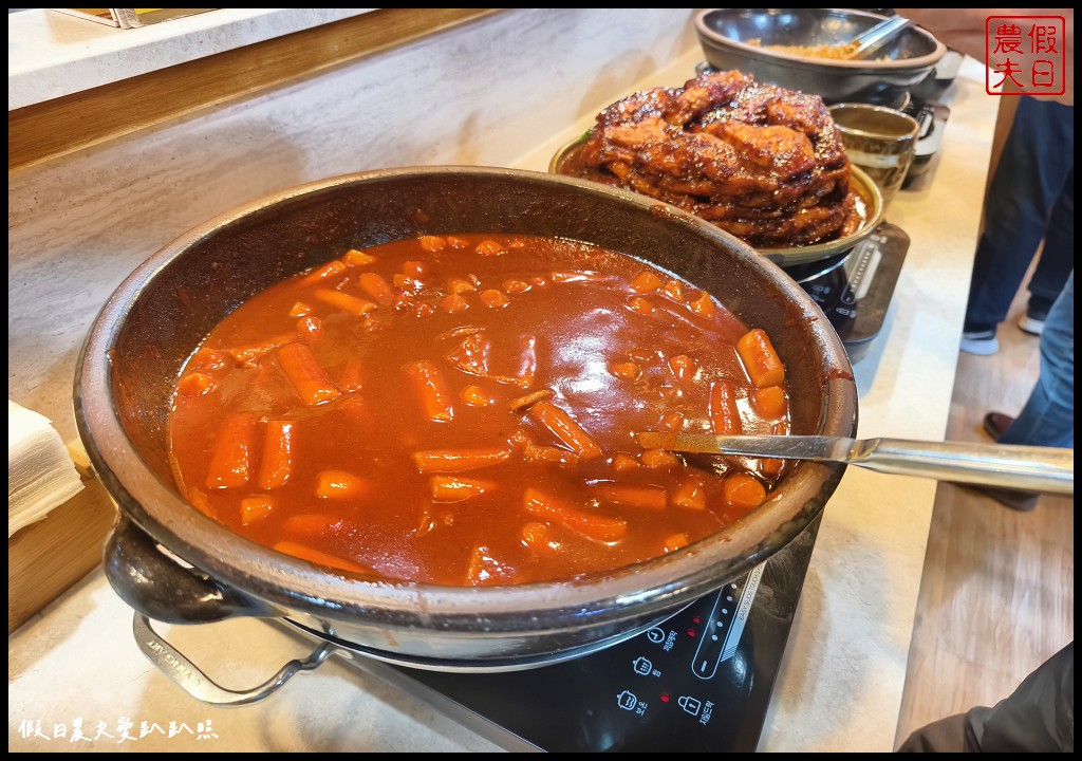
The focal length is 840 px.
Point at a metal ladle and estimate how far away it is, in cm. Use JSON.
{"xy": [893, 456], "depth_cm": 44.5}
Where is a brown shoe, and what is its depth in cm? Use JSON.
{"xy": [1008, 497], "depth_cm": 147.3}
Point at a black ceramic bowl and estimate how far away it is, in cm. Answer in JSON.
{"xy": [816, 73], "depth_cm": 113.9}
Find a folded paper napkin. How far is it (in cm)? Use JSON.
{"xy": [36, 467], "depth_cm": 60.5}
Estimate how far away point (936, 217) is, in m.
1.186
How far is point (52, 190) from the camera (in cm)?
67.1
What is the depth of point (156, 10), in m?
0.718
